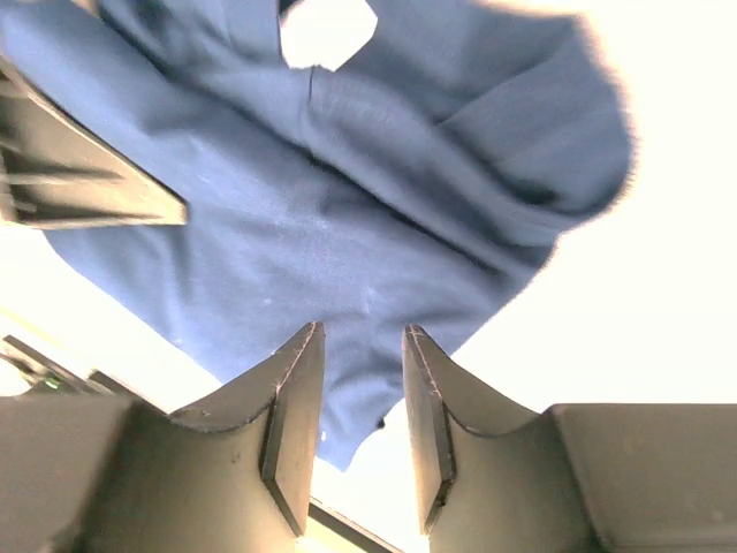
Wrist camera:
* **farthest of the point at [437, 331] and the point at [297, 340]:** the point at [437, 331]
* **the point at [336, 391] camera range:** 0.27 m
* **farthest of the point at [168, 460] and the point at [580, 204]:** the point at [580, 204]
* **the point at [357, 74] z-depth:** 0.18 m
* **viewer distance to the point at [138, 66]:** 0.20 m
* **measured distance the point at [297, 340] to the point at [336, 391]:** 0.16 m
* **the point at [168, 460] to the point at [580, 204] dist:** 0.16 m
